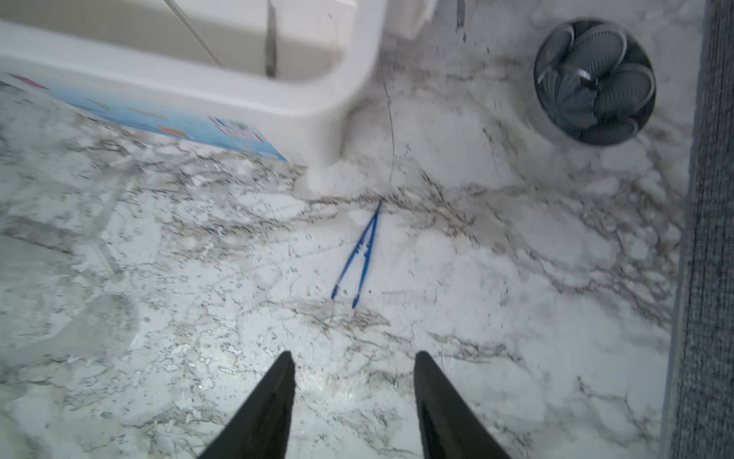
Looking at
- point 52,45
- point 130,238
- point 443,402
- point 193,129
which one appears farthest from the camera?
point 130,238

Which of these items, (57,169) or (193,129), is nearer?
(193,129)

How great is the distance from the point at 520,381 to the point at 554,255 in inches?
5.06

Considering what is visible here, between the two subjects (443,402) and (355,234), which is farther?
(355,234)

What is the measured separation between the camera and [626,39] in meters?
0.240

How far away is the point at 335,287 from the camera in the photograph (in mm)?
263

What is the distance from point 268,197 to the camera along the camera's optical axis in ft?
0.897

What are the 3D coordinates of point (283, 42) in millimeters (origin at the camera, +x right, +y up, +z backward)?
(-81, 186, -286)

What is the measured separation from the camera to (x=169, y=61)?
10.5 cm

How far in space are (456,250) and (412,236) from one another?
1.93 inches

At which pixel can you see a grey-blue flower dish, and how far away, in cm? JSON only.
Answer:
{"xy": [594, 78], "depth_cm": 26.6}

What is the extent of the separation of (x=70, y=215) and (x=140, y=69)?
0.883 ft

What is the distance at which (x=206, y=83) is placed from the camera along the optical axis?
0.105 meters

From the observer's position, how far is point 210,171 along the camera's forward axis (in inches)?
10.80

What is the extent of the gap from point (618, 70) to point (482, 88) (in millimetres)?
121

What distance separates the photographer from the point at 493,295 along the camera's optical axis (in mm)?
270

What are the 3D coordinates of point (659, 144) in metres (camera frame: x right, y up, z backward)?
(0.344, 0.080, -0.291)

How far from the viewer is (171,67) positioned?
0.105 m
